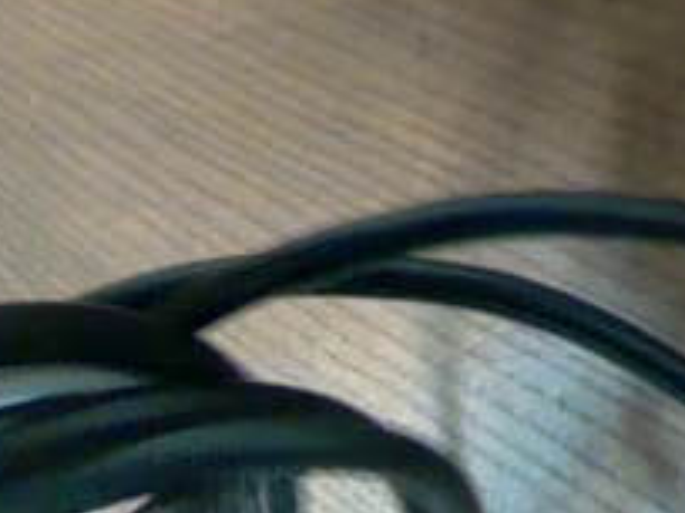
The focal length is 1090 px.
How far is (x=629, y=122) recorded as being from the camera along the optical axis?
170 mm

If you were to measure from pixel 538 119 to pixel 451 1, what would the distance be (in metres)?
0.03

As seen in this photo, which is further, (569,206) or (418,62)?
(418,62)

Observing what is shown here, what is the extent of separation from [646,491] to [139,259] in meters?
0.13

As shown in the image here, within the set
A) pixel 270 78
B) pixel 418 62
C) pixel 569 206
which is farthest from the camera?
pixel 270 78

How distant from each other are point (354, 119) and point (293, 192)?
21mm

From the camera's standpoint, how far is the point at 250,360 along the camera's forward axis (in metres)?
0.23

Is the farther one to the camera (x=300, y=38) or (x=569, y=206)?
(x=300, y=38)

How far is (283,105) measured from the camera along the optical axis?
0.22 meters

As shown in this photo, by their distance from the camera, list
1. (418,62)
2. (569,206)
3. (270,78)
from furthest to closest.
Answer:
1. (270,78)
2. (418,62)
3. (569,206)

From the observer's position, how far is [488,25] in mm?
188

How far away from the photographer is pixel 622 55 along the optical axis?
170mm

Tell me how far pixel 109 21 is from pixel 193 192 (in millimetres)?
49

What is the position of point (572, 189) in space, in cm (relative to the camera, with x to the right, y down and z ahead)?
(3.8, -1.1, 17.7)

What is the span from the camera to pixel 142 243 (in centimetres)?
24.9

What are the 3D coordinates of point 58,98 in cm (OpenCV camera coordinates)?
(-6.5, -3.7, 26.9)

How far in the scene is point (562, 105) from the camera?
17.8 cm

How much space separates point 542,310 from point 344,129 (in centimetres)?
5.6

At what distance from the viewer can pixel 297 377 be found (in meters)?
0.22

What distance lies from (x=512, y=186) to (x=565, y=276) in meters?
0.02

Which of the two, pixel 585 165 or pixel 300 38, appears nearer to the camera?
pixel 585 165

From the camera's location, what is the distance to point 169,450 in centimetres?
9.3

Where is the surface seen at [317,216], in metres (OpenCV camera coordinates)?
(-0.004, -0.008, 0.215)
